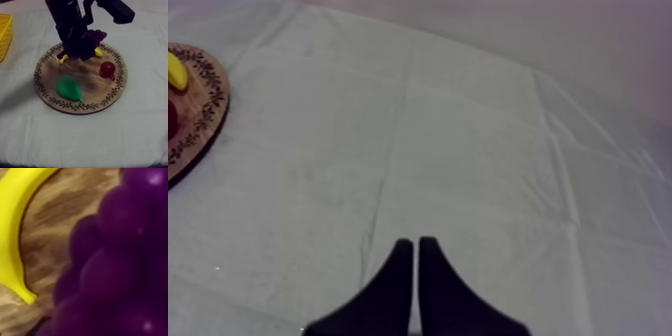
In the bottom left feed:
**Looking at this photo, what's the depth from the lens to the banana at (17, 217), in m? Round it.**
Looks like 0.28 m.

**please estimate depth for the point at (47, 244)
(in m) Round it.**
That's 0.30 m.

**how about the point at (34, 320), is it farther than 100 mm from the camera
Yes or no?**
Yes

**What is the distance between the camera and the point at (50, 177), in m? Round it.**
Its depth is about 0.29 m.

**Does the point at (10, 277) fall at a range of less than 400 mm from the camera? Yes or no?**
Yes

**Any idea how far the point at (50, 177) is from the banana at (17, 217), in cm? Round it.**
Around 5 cm.

